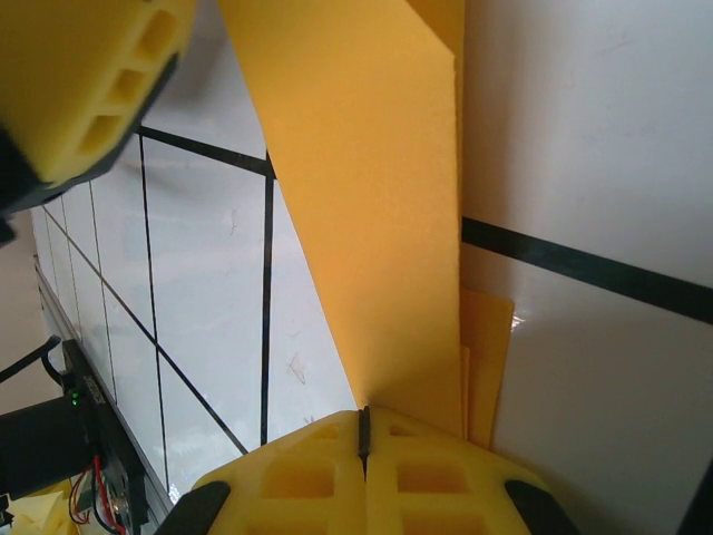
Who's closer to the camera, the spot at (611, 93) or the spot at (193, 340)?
spot at (611, 93)

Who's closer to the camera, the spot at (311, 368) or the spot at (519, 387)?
spot at (519, 387)

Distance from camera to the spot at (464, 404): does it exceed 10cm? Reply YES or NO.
NO

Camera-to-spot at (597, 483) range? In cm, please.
6.2

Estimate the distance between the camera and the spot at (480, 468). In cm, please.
6.6

